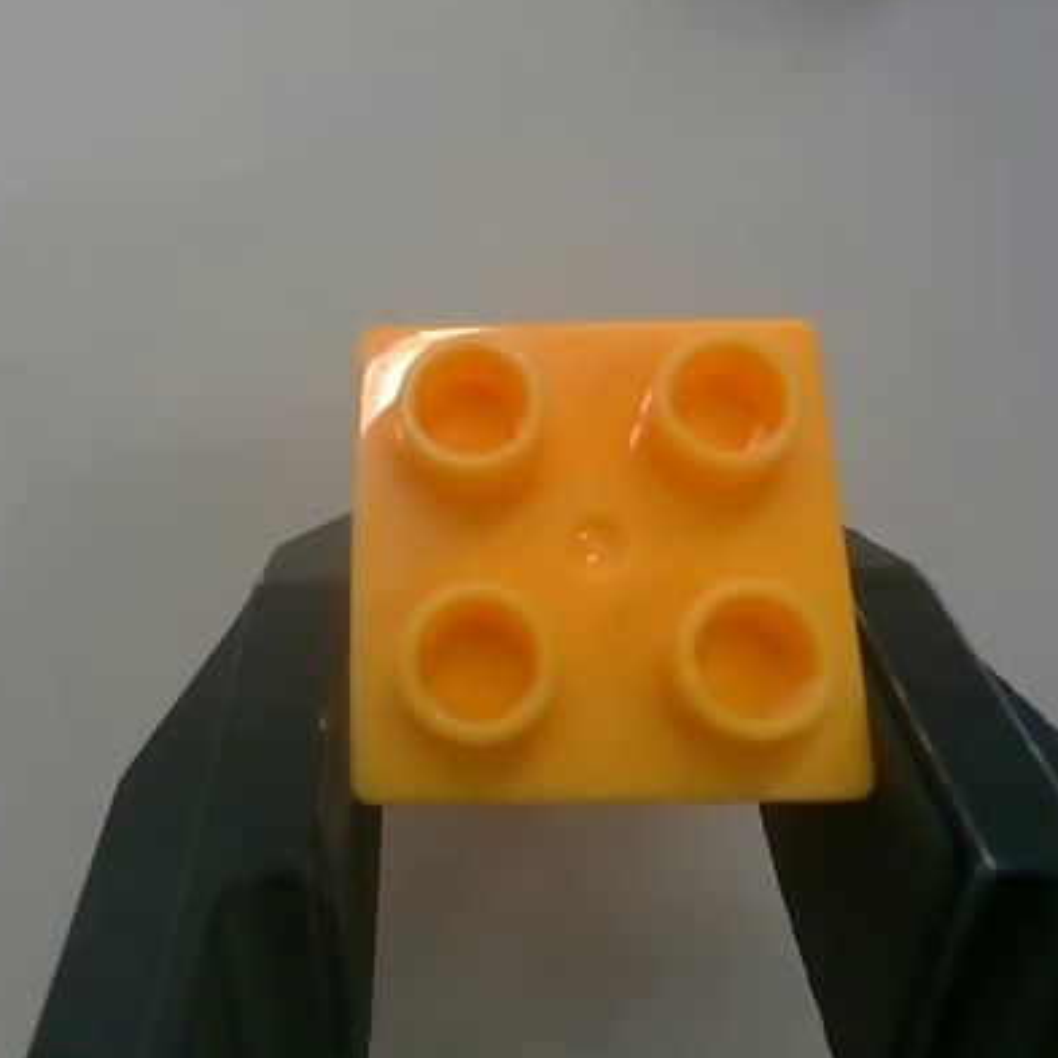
The orange-yellow cube at (607, 615) lies at roughly 7.1 cm from the camera.
The orange-yellow cube at (607, 615) is roughly 3.3 cm across.
